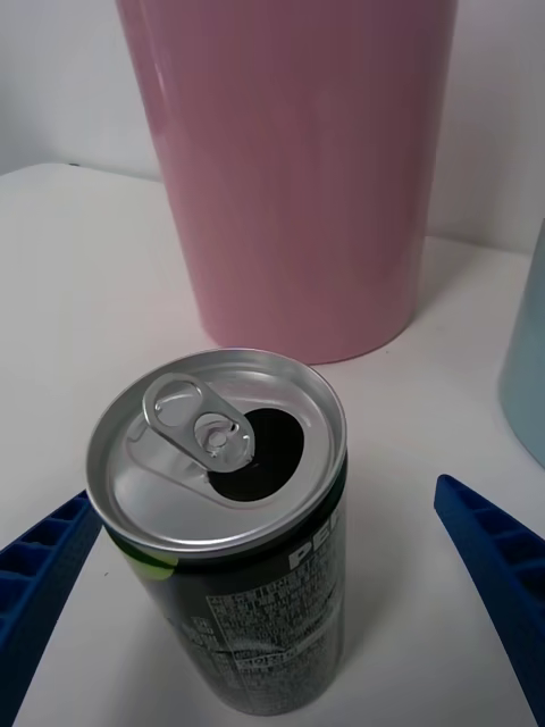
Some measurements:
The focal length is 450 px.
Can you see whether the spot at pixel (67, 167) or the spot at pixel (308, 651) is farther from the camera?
the spot at pixel (67, 167)
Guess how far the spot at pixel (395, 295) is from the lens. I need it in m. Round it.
0.25 m
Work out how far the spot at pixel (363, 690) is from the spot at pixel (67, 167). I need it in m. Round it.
0.76 m
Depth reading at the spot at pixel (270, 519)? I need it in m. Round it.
0.08 m
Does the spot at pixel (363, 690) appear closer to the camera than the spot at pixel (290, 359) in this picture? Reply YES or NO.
NO
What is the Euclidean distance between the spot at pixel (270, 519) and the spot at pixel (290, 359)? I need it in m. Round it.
0.04 m
